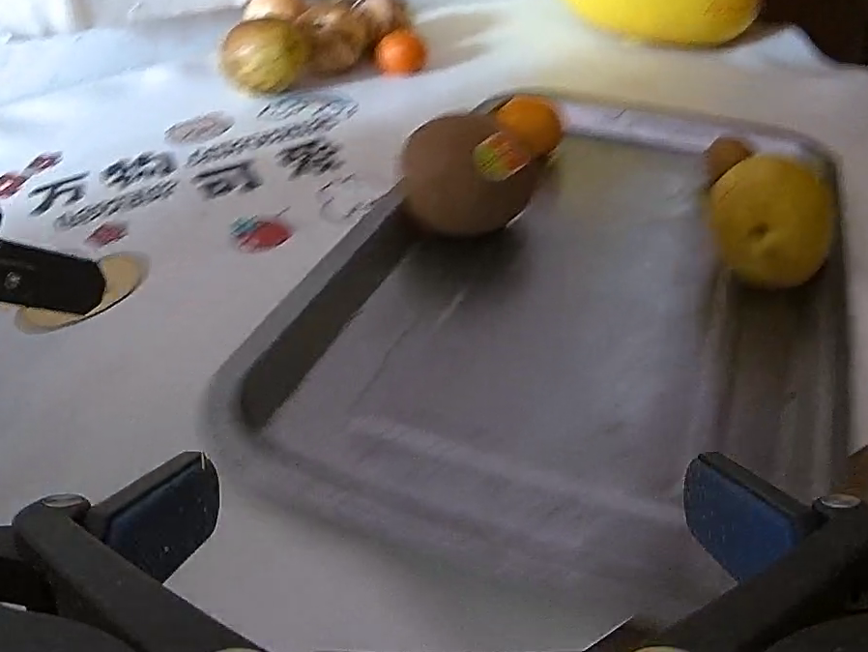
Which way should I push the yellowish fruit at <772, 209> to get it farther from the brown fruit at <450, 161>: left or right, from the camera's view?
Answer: right
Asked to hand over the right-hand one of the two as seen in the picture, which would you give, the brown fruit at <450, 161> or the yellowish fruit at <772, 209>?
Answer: the yellowish fruit
